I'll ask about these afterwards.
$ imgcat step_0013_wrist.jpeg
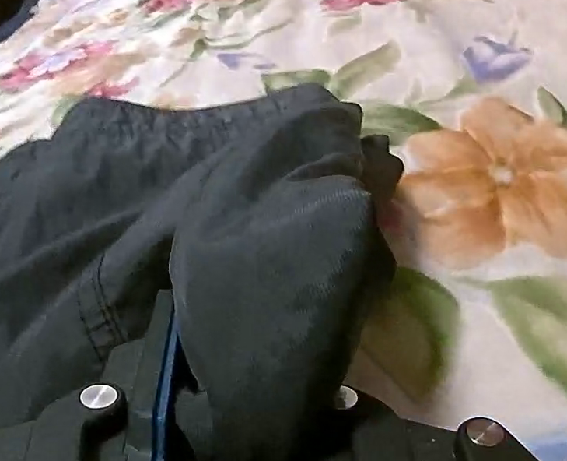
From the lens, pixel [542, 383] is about 187 mm away.
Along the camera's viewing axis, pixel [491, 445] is 71 mm out.
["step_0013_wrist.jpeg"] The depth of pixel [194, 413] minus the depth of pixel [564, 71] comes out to -305 mm.
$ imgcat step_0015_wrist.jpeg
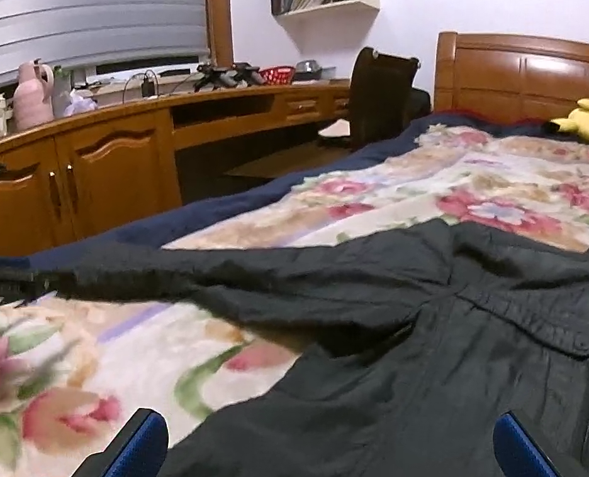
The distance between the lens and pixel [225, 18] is 1627 mm.
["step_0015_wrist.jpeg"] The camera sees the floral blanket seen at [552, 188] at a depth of 717 mm.
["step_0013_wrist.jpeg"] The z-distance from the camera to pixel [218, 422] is 77 mm.
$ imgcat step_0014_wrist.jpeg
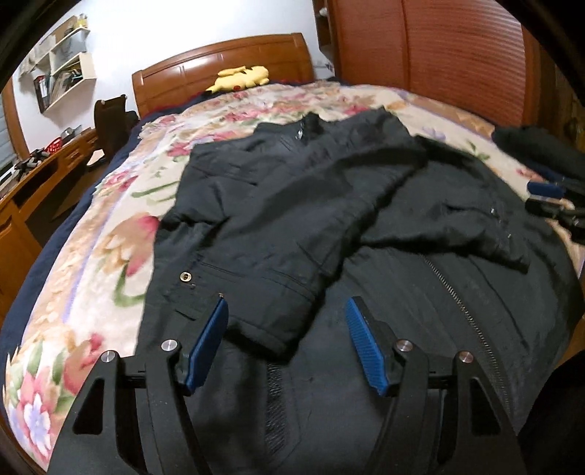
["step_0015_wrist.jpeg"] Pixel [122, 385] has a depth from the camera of 258 mm.
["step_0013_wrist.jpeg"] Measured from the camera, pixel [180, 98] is 492 mm away.
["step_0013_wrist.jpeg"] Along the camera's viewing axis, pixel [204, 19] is 708 mm out.
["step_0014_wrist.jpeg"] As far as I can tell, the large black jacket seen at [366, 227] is 183 mm from the camera.
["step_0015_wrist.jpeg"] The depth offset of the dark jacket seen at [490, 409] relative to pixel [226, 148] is -1215 mm.
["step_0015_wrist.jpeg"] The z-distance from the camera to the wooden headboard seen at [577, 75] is 1227 mm.
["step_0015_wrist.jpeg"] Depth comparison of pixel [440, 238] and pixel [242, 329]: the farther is pixel [440, 238].
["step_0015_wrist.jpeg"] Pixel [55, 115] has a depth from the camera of 1045 mm.
